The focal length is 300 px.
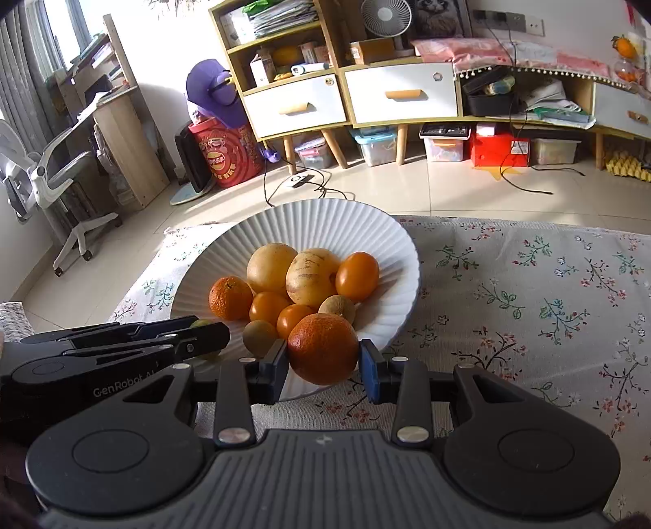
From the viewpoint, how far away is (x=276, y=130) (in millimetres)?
1031

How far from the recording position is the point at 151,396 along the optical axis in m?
0.072

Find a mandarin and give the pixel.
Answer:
(324, 349)

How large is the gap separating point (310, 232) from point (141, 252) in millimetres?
1139

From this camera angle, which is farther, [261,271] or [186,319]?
[261,271]

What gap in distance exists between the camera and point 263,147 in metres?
1.189

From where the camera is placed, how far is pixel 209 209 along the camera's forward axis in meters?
1.196

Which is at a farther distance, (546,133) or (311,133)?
(311,133)

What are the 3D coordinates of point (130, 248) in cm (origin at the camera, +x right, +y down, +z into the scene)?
(-88.8, -13.2, 119.8)

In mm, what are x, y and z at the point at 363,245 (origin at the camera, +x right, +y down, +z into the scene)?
(35, -27, 258)

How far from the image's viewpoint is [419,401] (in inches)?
2.75

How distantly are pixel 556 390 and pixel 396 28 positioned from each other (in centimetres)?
109.0

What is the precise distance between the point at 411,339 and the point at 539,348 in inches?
3.82

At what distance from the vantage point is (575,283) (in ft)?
0.636

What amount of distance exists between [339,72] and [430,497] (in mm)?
1045

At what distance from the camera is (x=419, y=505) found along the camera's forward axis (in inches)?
1.46

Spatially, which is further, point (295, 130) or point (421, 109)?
point (295, 130)

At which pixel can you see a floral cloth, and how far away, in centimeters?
(529, 293), 20.5 centimeters

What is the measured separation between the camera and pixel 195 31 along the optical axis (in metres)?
0.968
